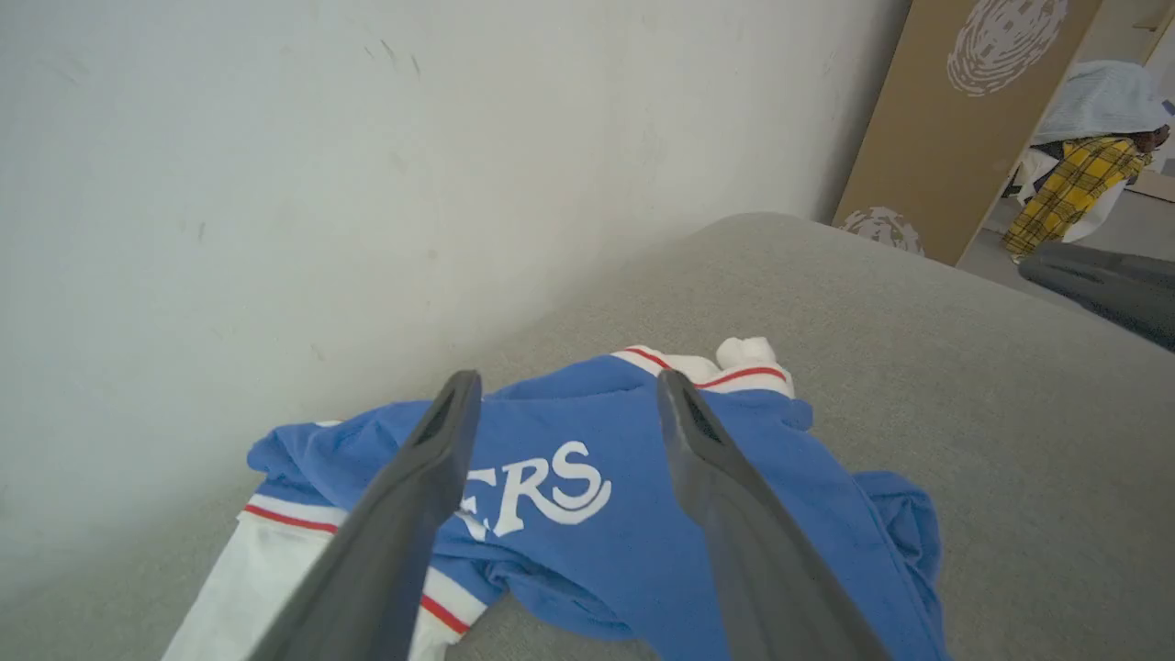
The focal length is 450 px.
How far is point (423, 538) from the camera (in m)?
0.07
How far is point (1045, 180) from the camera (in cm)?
104.3
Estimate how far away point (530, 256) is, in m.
0.50
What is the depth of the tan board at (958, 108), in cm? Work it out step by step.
Actual size ≈ 24.1 cm
Edge pixels: (885, 81), (1030, 135)
Size in the image = sqrt((1030 - 885)^2 + (135 - 81)^2) = 155 px
Depth = focal length * actual size / size in the image = 450 * 24.1 / 155 = 70.0 cm
